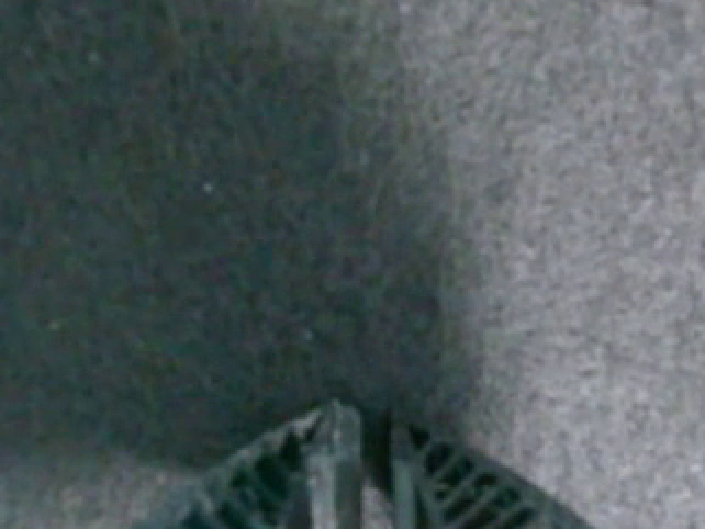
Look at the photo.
Estimate the camera's range to the point at (286,398). Report lengths in centimeters. No need to be exact. Don't use digits. -> thirteen centimetres
From where this photo was taken, how far away is the point at (563,154)? Report lengths in centimeters. No need to be exact. Don't use digits. -> twelve centimetres
Any idea how far the point at (345,479) is from the point at (569,196)? Report lengths in centimeters. No need to be exact. Don't use digits. -> four centimetres
what is distance of the point at (569,196) to the camera
Report lengths in centimeters. No need to be exact. Don't use digits. -> twelve centimetres
Depth reading at the point at (345,479)? Report lengths in centimeters. No need to be exact. Don't use digits. -> twelve centimetres
How much distance separates the camera from the point at (345,486)? Report lengths in centimeters. No need to be exact. Don't use digits. -> twelve centimetres
Camera distance of the point at (128,468)? Report lengths in centimeters. No need to be exact. Don't use digits. -> thirteen centimetres
